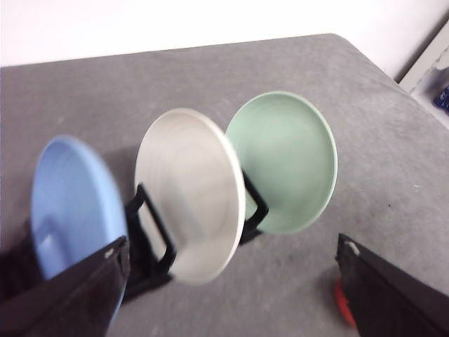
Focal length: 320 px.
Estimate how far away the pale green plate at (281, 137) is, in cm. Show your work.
Actual size ≈ 19.5 cm
Edges: (266, 93), (309, 224)
Apparent size = sqrt((309 - 266)^2 + (224 - 93)^2) = 138 px
Depth = focal length * actual size / apparent size = 320 * 19.5 / 138 = 45.2 cm
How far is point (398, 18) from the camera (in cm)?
116.7
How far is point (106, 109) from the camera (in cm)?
57.9
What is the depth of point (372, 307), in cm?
9.8
